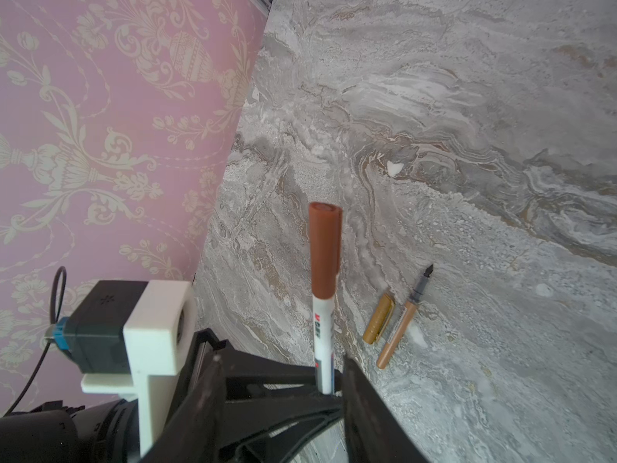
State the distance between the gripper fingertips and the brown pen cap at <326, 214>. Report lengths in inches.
roughly 2.2 inches
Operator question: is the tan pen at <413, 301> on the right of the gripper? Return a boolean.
True
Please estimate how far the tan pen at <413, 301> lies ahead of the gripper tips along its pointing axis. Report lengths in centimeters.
15.1 centimeters more.
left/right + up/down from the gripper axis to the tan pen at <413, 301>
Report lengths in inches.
Move the gripper 5.7 inches right and 4.1 inches down.
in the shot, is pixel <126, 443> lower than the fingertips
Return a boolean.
True.
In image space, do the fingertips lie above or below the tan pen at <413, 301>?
The fingertips appear below the tan pen at <413, 301> in the shot.
